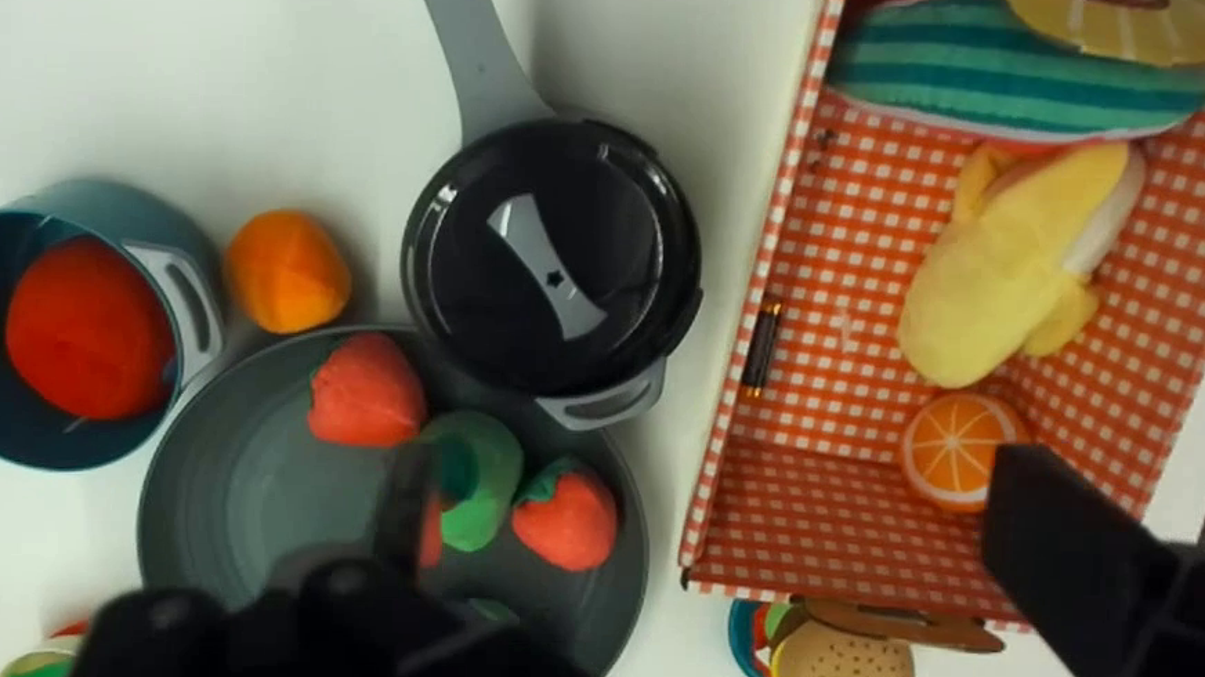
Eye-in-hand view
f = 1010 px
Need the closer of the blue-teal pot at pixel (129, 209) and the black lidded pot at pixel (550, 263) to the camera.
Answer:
The black lidded pot
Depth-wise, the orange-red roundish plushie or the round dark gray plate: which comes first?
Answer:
The orange-red roundish plushie
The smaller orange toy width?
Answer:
5.2 centimeters
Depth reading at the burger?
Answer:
47.5 centimeters
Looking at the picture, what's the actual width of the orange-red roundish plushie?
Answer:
7.8 centimeters
